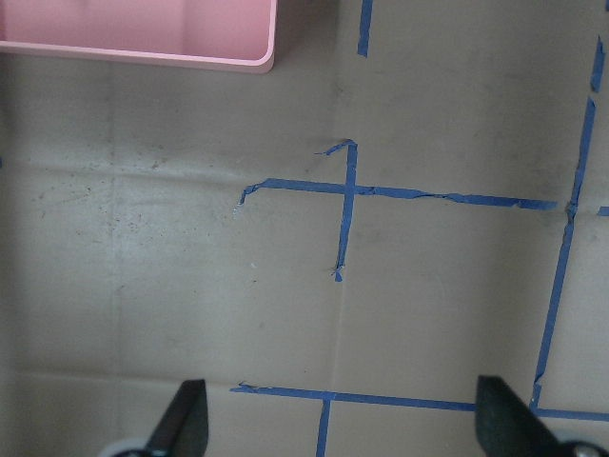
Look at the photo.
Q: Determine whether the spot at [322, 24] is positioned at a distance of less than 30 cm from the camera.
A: No
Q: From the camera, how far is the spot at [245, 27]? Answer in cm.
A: Roughly 43.7 cm.
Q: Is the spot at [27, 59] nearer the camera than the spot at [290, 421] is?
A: Yes
